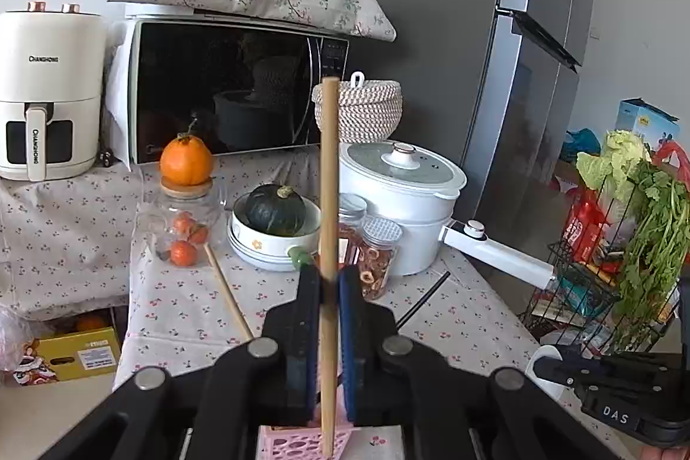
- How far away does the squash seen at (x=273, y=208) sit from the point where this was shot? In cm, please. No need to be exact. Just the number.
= 56
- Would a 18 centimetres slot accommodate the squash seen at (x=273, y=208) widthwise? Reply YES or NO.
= YES
